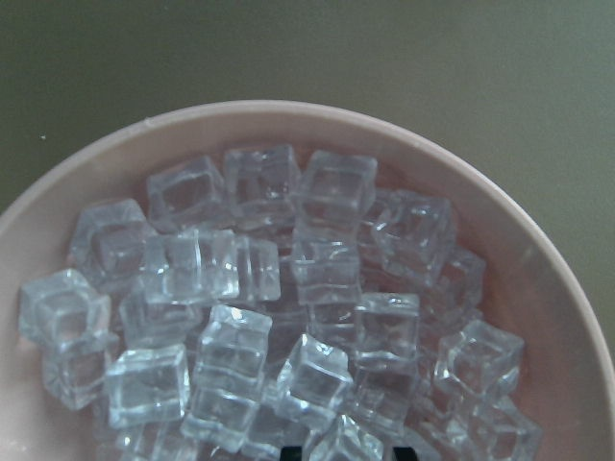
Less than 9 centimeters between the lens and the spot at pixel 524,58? No.
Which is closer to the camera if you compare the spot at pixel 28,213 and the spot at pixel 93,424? the spot at pixel 28,213
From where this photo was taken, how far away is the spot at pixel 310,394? It's about 16.0 centimeters away.
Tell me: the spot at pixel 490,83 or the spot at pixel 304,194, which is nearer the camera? The spot at pixel 304,194, I think.
